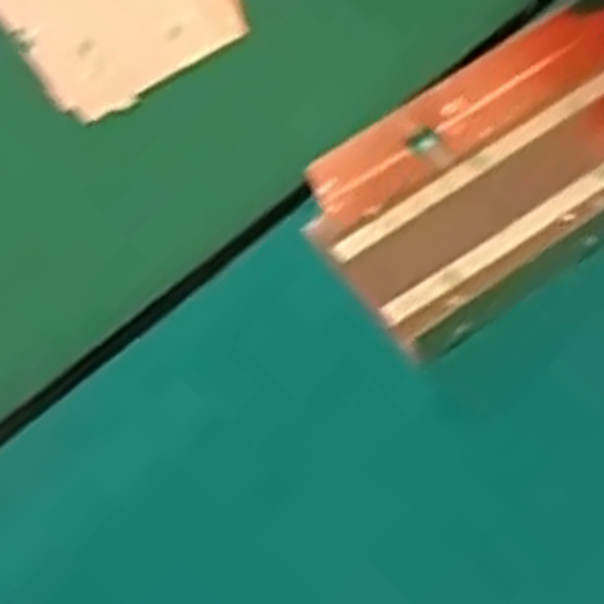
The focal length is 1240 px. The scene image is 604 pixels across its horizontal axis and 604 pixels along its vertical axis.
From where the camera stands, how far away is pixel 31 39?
534 mm

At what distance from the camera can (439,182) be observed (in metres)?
0.472

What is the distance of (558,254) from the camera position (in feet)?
1.442

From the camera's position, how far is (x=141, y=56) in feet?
1.717

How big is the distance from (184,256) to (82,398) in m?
0.247

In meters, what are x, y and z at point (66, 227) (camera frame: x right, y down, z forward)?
(-0.135, -0.043, 0.723)

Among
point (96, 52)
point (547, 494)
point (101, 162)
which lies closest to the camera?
point (547, 494)

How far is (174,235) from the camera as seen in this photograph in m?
0.772

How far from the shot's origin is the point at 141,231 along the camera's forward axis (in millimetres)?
755

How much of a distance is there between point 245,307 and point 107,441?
0.088 m

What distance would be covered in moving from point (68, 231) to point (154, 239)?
57 mm

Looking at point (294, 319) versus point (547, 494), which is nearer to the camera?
point (547, 494)

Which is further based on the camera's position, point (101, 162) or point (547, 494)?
point (101, 162)

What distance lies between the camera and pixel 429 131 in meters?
0.481

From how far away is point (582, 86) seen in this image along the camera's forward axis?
1.579 ft

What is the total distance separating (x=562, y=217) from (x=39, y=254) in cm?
36.3

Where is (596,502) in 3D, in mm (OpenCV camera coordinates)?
(105, 71, 434)

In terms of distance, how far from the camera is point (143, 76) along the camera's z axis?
0.521 meters

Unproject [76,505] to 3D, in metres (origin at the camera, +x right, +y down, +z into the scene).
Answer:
(-0.093, 0.084, 0.518)

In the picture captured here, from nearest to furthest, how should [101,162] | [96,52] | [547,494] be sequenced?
[547,494] → [96,52] → [101,162]

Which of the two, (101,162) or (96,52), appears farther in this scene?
(101,162)

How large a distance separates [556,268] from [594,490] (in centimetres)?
8.0

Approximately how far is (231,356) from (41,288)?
196 millimetres
